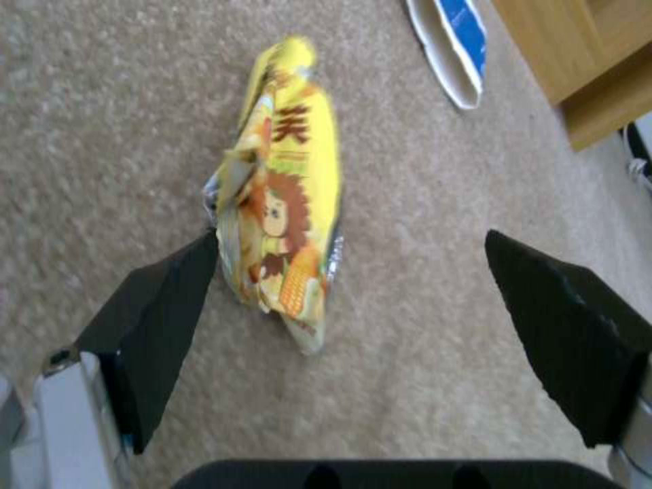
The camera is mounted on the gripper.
Going by depth from the camera, is the spot at (306,34) the nearer one relative to the spot at (145,152)? no
I want the one farther from the camera, the spot at (462,164) or the spot at (360,308). the spot at (462,164)
Do you think the spot at (360,233) or the spot at (121,382) is closer to the camera? the spot at (121,382)
Any idea how far the spot at (121,382) is from the spot at (230,41) (mm)? approx. 161 mm
What's the spatial distance between the spot at (306,34) and the spot at (145,152) (mm)? approx. 134 mm
Could you work out the distance between the spot at (360,233) and the spot at (360,308) (mm)? approx. 38 mm
